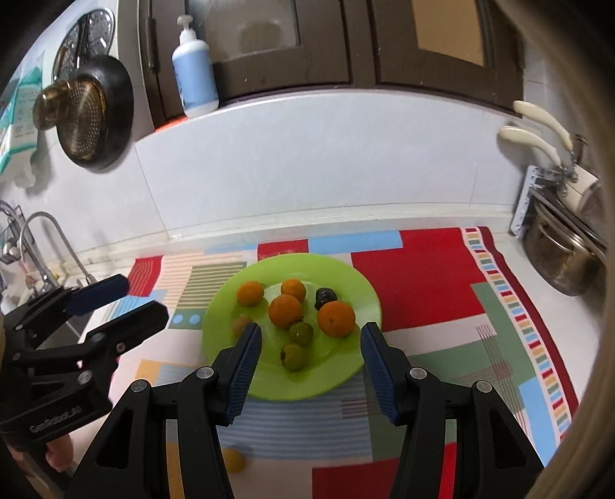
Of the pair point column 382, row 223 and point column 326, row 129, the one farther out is point column 382, row 223.
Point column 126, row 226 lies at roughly 380 millimetres from the camera.
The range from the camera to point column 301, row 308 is 269 millimetres.
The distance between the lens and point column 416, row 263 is 339 millimetres.
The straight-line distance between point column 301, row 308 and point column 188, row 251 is 270 millimetres.
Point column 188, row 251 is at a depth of 404 millimetres.
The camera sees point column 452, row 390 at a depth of 66 millimetres.
